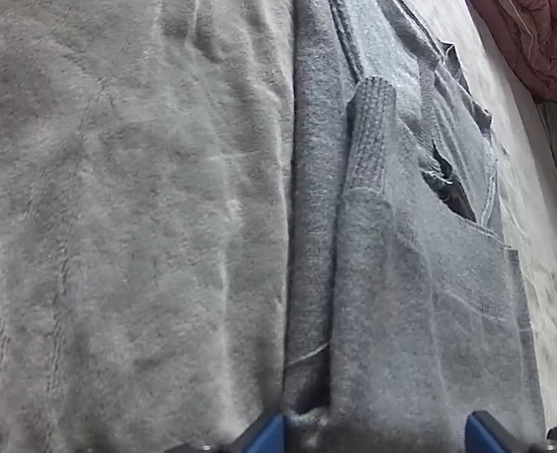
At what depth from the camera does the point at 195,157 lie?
15.8cm

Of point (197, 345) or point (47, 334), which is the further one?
point (197, 345)

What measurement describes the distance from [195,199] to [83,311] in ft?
0.176

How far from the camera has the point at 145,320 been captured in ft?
0.405

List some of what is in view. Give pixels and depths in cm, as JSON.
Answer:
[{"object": "ribbed cuff", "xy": [372, 127], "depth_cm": 20.6}, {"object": "sweater", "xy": [415, 298], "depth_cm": 19.2}, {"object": "grey fleece bed cover", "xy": [37, 148], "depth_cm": 11.1}]

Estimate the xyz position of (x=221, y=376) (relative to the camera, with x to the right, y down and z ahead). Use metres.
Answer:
(-0.016, 0.040, 0.135)

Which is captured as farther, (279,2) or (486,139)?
(486,139)

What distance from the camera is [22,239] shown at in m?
0.102

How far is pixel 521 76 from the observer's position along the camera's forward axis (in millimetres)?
1003

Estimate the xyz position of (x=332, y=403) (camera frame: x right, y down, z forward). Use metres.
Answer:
(0.015, 0.052, 0.143)

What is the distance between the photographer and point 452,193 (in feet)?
1.042

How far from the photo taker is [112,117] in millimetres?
133

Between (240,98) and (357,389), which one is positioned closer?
(357,389)

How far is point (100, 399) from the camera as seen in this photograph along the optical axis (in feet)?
0.343

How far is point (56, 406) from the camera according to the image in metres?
0.095

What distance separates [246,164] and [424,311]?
91 mm

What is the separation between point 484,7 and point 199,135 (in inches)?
35.03

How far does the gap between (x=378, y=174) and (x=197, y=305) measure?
92mm
